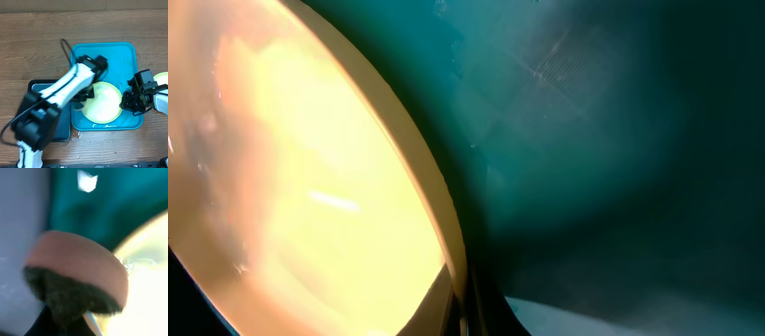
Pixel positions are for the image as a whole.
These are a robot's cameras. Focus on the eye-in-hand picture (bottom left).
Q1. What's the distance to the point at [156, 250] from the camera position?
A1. It's roughly 11.6 centimeters from the lens.

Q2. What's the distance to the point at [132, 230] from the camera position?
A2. Somewhere near 11.1 centimeters.

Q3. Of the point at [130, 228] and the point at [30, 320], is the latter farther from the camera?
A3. yes

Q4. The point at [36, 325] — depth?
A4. About 5.9 centimeters.

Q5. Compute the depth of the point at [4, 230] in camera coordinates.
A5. Roughly 12.3 centimeters from the viewpoint.

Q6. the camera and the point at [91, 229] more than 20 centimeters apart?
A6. no

